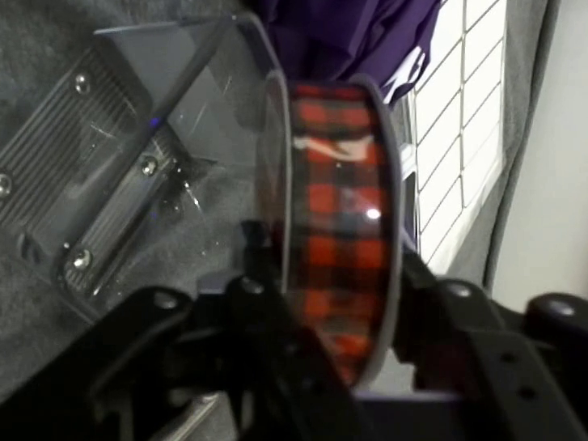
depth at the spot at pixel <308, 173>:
14.5 cm
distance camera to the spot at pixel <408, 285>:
14.3 cm
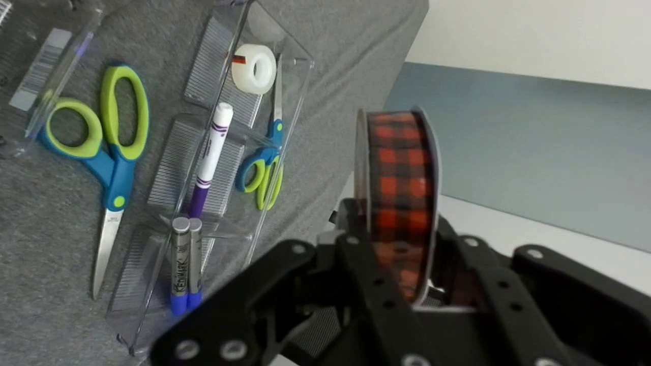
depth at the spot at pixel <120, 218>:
32.8 cm
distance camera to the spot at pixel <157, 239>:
37.3 cm
